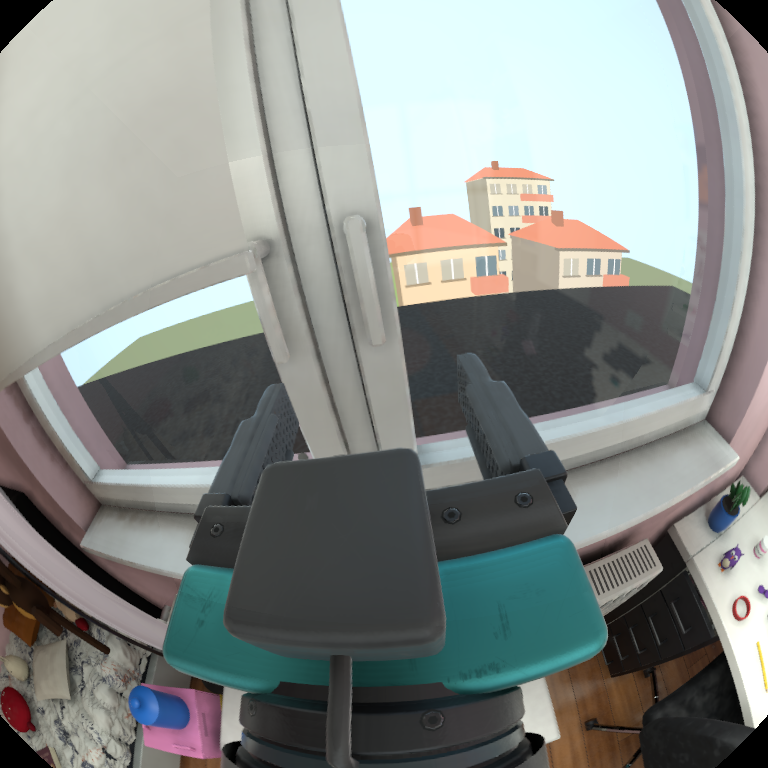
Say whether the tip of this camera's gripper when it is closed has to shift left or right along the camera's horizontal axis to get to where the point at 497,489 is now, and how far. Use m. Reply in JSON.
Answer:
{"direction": "right", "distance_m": 0.033}

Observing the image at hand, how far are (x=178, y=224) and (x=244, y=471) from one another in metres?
0.189

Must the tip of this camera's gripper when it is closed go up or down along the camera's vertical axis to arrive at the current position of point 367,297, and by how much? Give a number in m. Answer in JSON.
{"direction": "up", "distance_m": 0.078}

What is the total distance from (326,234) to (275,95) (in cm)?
16.0

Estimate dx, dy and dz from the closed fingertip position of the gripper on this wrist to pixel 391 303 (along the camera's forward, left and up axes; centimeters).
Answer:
(13.7, -1.3, 8.3)

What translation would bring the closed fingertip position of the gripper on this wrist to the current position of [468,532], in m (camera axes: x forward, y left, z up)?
(-0.099, -0.024, -0.028)

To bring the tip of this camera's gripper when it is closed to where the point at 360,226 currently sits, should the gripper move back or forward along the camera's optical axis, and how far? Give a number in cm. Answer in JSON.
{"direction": "forward", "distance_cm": 6.3}

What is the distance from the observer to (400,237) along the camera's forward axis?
653.19 inches

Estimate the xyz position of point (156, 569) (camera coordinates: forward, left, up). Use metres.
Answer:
(0.387, 0.429, -0.350)

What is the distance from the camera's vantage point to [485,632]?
0.039 m

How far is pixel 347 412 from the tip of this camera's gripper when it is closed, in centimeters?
22.4

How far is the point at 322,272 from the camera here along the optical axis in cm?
28.5

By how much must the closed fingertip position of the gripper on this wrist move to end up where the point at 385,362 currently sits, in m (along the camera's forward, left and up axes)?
(0.172, -0.007, 0.027)

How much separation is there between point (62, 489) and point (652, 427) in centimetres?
129.8

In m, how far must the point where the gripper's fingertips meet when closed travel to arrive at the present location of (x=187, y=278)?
0.161

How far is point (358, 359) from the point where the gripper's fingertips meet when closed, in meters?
0.177

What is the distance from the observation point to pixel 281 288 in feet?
0.923

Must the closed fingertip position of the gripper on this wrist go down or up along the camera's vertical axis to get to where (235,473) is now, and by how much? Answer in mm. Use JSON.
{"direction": "down", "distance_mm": 29}

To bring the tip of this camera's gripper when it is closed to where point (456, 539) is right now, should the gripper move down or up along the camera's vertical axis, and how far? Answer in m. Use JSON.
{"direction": "down", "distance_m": 0.030}

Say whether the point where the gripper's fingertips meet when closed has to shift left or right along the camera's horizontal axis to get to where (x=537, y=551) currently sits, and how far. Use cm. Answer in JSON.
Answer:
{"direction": "right", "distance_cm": 3.7}
